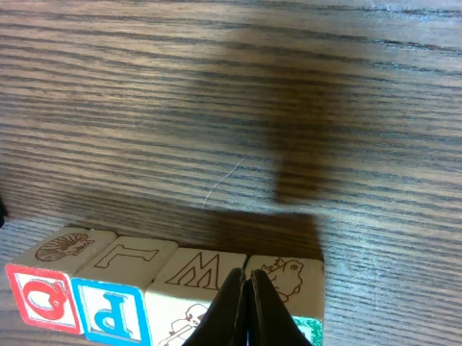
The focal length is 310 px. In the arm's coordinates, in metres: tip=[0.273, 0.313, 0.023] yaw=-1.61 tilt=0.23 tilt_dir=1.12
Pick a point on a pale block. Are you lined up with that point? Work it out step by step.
Pale block: at (295, 274)
Going straight down, the gripper lands at: (263, 234)
Error right in the picture ~ 0.013 m
Error up in the picture ~ -0.008 m
Picture right, in the arm's axes = (cos(yaw), sin(yaw)) = (cos(-1.61), sin(-1.61)) = (-0.039, -0.999)
Picture up, in the arm's axes = (-sin(yaw), cos(yaw)) = (0.999, -0.039)
Move = error right * picture right + error up * picture up = 0.013 * (-0.039, -0.999) + (-0.008) * (0.999, -0.039) = (-0.008, -0.013) m
New position = tip + move = (0.273, 0.313) + (-0.008, -0.013) = (0.265, 0.300) m
Distance to move = sqrt((-0.008)**2 + (-0.013)**2) = 0.015 m
Lined up (within 0.02 m)? 0.015 < 0.02, so yes
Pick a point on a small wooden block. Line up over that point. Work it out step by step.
Small wooden block: at (40, 270)
Going straight down, the gripper lands at: (263, 234)
Error right in the picture ~ -0.079 m
Error up in the picture ~ -0.009 m
Picture right, in the arm's axes = (cos(yaw), sin(yaw)) = (cos(-1.61), sin(-1.61)) = (-0.039, -0.999)
Picture up, in the arm's axes = (-sin(yaw), cos(yaw)) = (0.999, -0.039)
Move = error right * picture right + error up * picture up = -0.079 * (-0.039, -0.999) + (-0.009) * (0.999, -0.039) = (-0.006, 0.079) m
New position = tip + move = (0.273, 0.313) + (-0.006, 0.079) = (0.267, 0.392) m
Distance to move = sqrt((-0.006)**2 + 0.079**2) = 0.079 m
Lined up before moving (within 0.02 m)? 0.079 >= 0.02, so no
